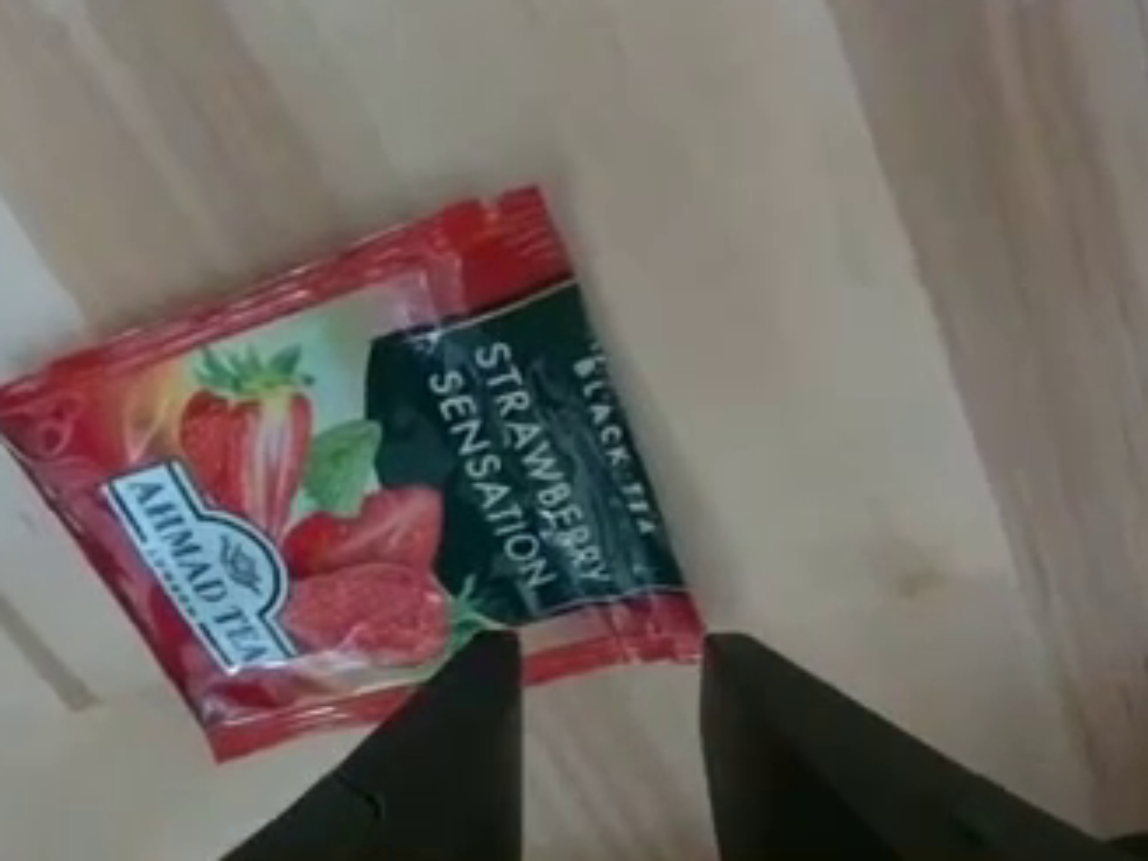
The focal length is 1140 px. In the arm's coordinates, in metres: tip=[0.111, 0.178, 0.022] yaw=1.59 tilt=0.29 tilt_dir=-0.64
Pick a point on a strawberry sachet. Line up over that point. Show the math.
Strawberry sachet: pixel (344, 470)
Going straight down, the gripper lands at: (641, 486)
Error right in the picture ≈ -0.036 m
Error up in the picture ≈ -0.001 m
Picture right, in the arm's axes = (cos(yaw), sin(yaw)) = (cos(1.59), sin(1.59)) = (-0.019, 1.000)
Picture up, in the arm's axes = (-sin(yaw), cos(yaw)) = (-1.000, -0.019)
Move = error right × picture right + error up × picture up = -0.036 × (-0.019, 1.000) + (-0.001) × (-1.000, -0.019) = (0.002, -0.036) m
Goal = tip + move = (0.111, 0.178) + (0.002, -0.036) = (0.113, 0.142) m
Length of the move = √(0.002² + (-0.036)²) = 0.036 m
Lined up already (within 0.02 m)? 0.036 ≥ 0.02, so no
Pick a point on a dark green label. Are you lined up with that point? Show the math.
Dark green label: pixel (551, 484)
Going straight down, the gripper lands at: (641, 486)
Error right in the picture ≈ -0.011 m
Error up in the picture ≈ -0.001 m
Picture right, in the arm's axes = (cos(yaw), sin(yaw)) = (cos(1.59), sin(1.59)) = (-0.019, 1.000)
Picture up, in the arm's axes = (-sin(yaw), cos(yaw)) = (-1.000, -0.019)
Move = error right × picture right + error up × picture up = -0.011 × (-0.019, 1.000) + (-0.001) × (-1.000, -0.019) = (0.001, -0.011) m
Goal = tip + move = (0.111, 0.178) + (0.001, -0.011) = (0.112, 0.167) m
Length of the move = √(0.001² + (-0.011)²) = 0.011 m
Lined up (within 0.02 m)? 0.011 < 0.02, so yes
